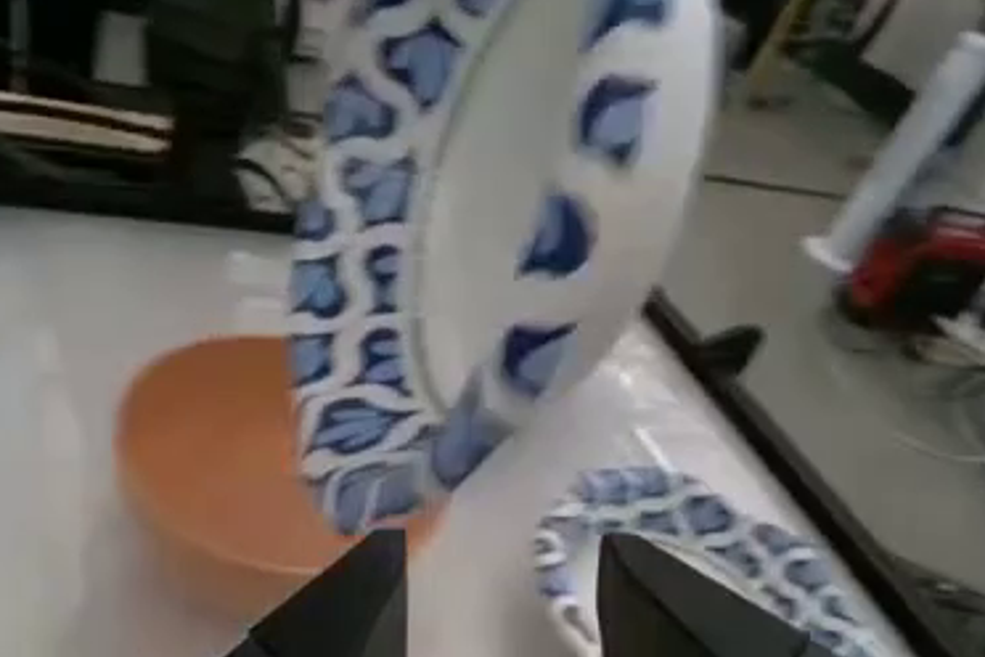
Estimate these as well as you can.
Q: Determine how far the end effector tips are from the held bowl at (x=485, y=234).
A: 16.2 centimetres away.
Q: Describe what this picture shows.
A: A blue-and-white patterned dish is tilted in the air above a white surface that holds a plain orange bowl and another blue-and-white dish, with dark gripper fingers at the bottom edge.
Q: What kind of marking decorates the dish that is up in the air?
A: Blue petal-like shapes on white
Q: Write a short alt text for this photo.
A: A patterned dish raised over a white table beside an orange bowl and a similar patterned dish.
